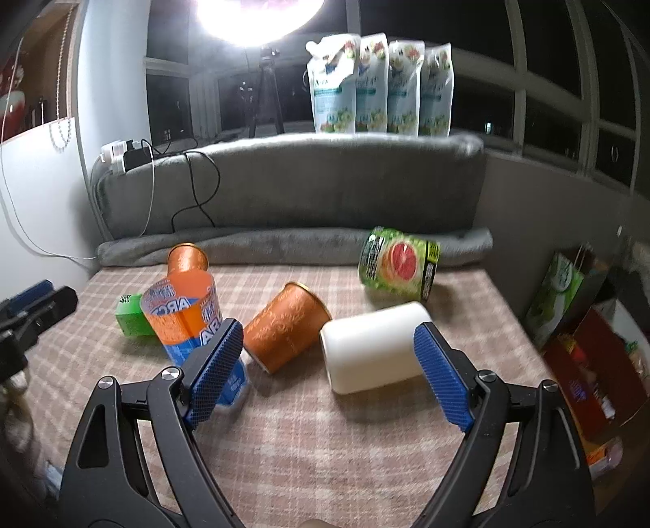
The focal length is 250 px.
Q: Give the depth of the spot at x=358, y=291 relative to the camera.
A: 35.0 centimetres.
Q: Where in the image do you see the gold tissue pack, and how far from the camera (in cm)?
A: Not in view.
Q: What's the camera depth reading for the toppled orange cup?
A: 23.0 centimetres.
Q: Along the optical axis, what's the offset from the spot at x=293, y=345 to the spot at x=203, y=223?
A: 20.5 centimetres.
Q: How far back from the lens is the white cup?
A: 19.3 centimetres.
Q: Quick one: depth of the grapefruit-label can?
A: 29.4 centimetres.
